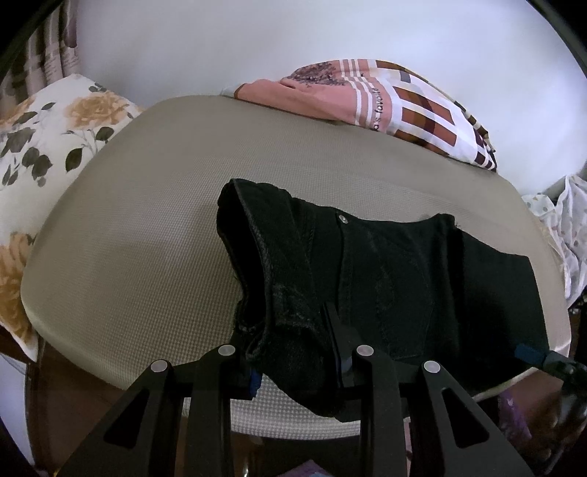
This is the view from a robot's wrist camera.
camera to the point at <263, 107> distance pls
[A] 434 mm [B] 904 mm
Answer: [A]
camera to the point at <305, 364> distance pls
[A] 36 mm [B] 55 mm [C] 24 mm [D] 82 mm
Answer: [D]
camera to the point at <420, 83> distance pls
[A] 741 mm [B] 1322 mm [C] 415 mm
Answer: [C]
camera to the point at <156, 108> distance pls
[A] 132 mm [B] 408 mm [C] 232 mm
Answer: [B]
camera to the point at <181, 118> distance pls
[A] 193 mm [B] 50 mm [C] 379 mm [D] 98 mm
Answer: [C]
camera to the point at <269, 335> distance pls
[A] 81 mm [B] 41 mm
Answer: [A]
